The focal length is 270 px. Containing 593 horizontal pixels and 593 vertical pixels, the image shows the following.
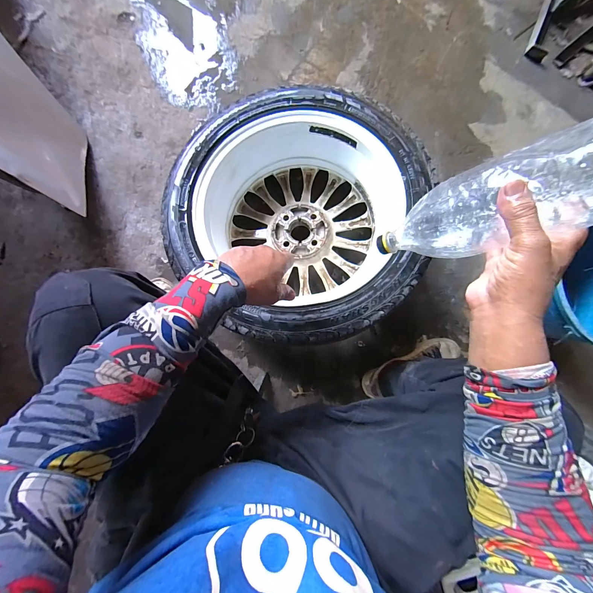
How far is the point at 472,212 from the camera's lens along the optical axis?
0.280 meters

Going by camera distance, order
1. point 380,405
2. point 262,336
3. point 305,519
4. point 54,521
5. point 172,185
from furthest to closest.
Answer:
1. point 172,185
2. point 262,336
3. point 380,405
4. point 305,519
5. point 54,521

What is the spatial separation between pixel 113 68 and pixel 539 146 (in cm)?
106.8

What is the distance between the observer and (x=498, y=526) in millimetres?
243

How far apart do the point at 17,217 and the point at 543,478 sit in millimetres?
1142

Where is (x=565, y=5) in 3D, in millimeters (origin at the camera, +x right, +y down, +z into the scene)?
(974, -1052, 987)

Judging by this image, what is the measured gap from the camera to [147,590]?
179 millimetres

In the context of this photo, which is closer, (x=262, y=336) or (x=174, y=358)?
(x=174, y=358)

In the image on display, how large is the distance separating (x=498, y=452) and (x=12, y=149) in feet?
2.992

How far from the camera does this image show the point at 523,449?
23.5cm

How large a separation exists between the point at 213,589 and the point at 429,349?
2.299ft

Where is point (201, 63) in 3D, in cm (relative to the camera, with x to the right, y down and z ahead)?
(-28.5, -70.0, 81.4)

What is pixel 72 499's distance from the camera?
0.192 m

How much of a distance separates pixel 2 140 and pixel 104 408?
658mm

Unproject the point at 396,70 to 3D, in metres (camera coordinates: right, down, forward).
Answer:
(0.322, -0.729, 0.879)

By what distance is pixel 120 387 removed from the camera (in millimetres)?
220

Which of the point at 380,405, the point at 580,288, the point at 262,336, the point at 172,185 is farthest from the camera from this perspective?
the point at 580,288

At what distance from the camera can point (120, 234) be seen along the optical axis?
2.444 ft

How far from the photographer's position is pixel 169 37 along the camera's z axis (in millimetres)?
812

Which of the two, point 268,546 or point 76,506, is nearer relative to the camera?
point 76,506

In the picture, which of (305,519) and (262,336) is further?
(262,336)

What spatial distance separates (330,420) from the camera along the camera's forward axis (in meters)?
0.431

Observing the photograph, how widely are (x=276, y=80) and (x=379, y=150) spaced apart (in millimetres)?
509
